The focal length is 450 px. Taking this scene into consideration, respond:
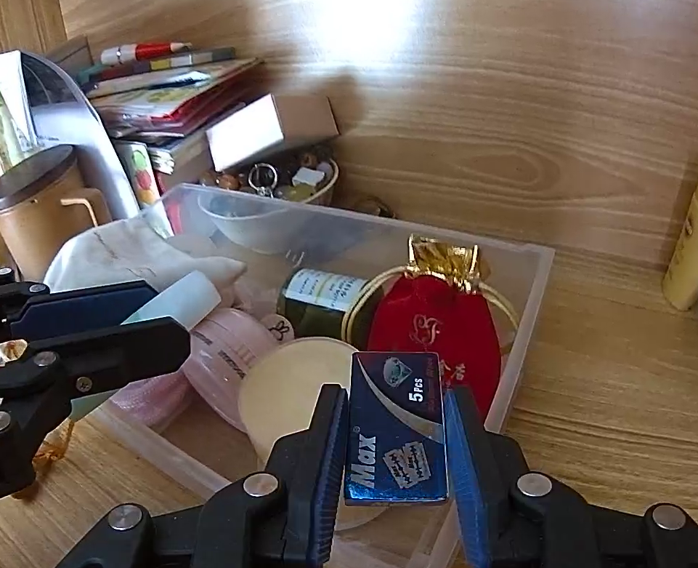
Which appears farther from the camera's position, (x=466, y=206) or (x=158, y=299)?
(x=466, y=206)

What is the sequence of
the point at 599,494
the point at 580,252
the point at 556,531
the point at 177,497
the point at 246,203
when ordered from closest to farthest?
the point at 556,531 < the point at 599,494 < the point at 177,497 < the point at 246,203 < the point at 580,252

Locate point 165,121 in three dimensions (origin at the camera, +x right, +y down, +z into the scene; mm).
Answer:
(-131, -113, 283)

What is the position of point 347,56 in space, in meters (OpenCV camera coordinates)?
(-0.004, -0.170, 0.306)

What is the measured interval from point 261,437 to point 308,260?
153mm

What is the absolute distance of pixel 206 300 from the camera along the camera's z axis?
15.3cm

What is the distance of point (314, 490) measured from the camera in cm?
7.9

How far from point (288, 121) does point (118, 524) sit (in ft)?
0.891

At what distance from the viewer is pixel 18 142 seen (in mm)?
317

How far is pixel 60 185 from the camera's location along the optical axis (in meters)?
0.289

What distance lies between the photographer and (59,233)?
0.980ft

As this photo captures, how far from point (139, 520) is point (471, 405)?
8.0 centimetres

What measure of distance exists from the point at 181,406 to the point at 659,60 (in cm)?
35.9

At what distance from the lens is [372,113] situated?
32.7 cm

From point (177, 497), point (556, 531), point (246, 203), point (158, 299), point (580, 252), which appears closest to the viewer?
point (556, 531)

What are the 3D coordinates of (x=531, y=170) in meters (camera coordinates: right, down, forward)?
(0.130, -0.082, 0.297)

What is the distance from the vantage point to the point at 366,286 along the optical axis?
229 millimetres

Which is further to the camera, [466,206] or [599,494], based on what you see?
[466,206]

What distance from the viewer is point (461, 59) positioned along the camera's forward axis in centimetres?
27.2

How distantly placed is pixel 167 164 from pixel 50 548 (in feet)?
0.866

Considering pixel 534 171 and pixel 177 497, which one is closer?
pixel 177 497

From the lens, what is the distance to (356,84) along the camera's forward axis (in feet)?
1.042

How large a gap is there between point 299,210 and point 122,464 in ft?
0.589
